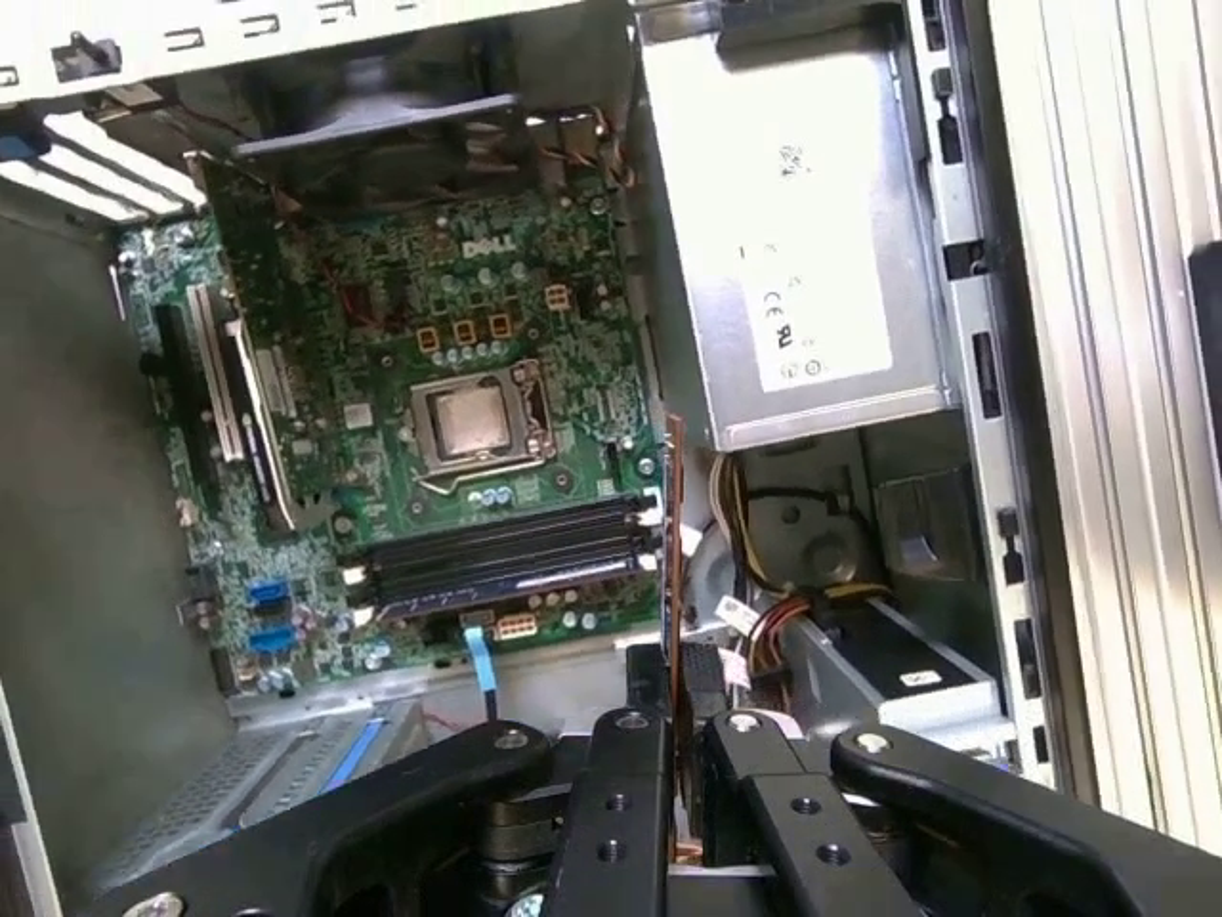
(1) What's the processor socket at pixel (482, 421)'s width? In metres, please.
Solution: Best guess: 0.066 metres.
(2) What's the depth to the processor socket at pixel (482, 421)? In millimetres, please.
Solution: 379 millimetres or so.
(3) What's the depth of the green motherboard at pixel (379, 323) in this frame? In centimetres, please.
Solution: Estimated at 37.8 centimetres.
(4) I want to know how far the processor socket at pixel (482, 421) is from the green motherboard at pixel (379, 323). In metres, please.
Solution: That's roughly 0.071 metres.
